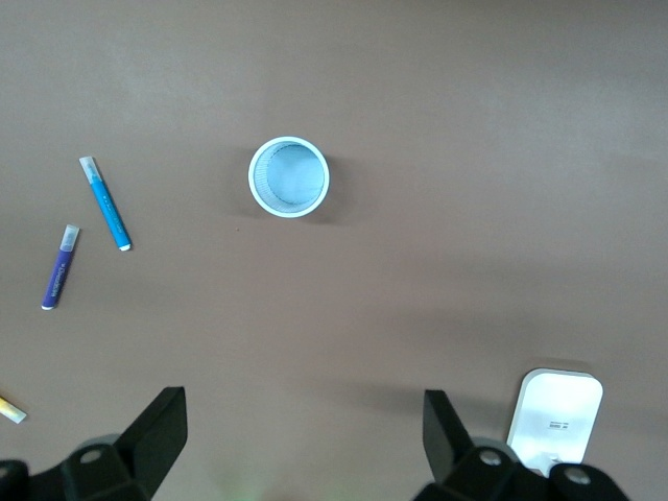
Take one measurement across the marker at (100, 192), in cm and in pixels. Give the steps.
True size ≈ 13.4 cm
Endpoints: (85, 157), (126, 249)
Size in pixels = √((126 - 85)² + (249 - 157)²) = 101 px
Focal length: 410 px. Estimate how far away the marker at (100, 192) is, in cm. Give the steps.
Depth = focal length · true size / size in pixels = 410 · 13.4 / 101 = 54.4 cm
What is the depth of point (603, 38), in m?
0.508
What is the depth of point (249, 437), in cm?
63.9
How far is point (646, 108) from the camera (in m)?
0.527
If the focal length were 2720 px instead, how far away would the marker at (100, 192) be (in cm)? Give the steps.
Depth = focal length · true size / size in pixels = 2720 · 13.4 / 101 = 360.9 cm
